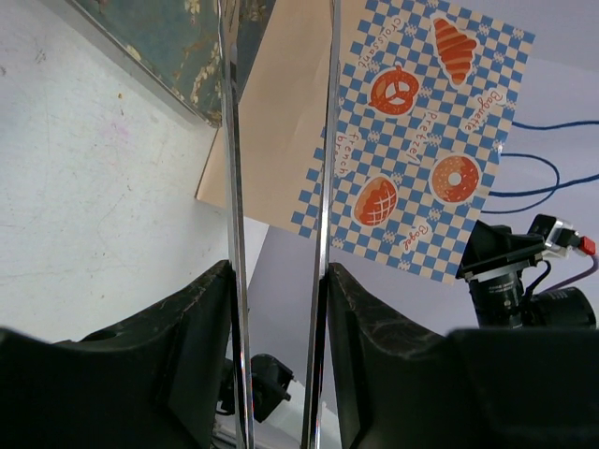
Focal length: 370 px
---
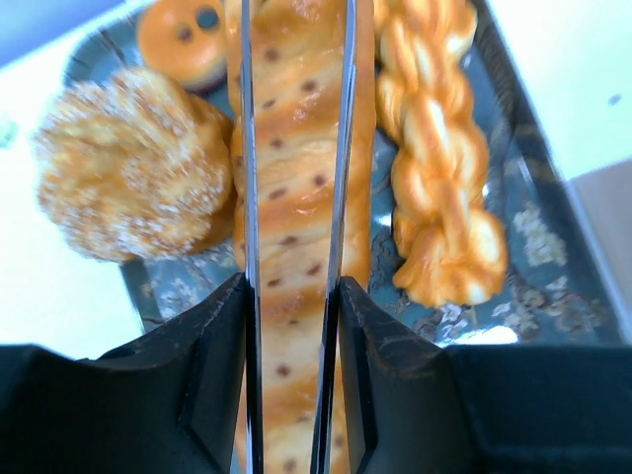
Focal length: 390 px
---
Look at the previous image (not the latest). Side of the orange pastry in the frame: right.
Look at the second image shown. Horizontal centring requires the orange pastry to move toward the right.
